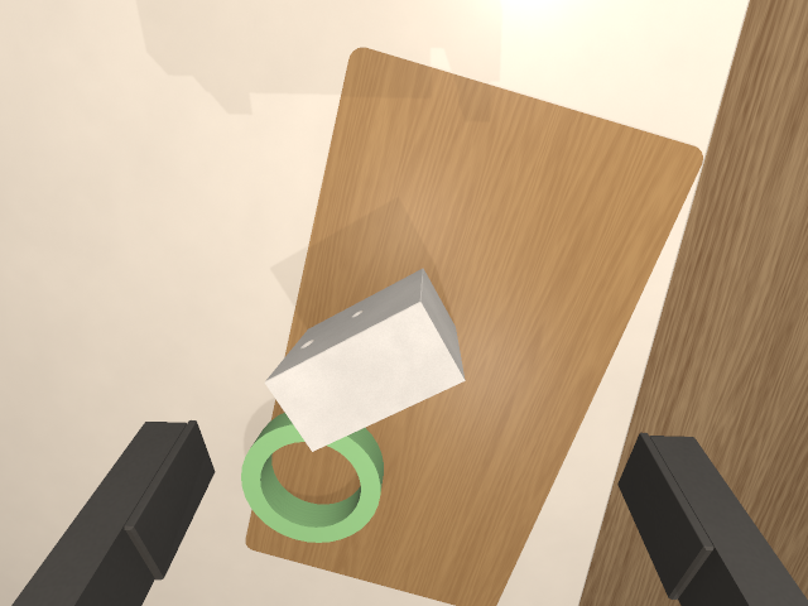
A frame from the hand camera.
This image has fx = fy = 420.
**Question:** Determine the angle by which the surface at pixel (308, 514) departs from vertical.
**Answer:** about 0°

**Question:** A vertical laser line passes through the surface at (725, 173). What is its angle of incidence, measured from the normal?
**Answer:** about 0°

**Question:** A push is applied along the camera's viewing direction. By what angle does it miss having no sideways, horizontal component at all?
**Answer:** about 17°

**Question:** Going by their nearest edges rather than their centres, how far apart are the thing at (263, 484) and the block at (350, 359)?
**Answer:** about 0.024 m

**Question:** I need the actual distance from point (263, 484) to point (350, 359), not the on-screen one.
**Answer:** about 0.170 m

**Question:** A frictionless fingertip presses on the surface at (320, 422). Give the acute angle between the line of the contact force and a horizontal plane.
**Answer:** about 90°

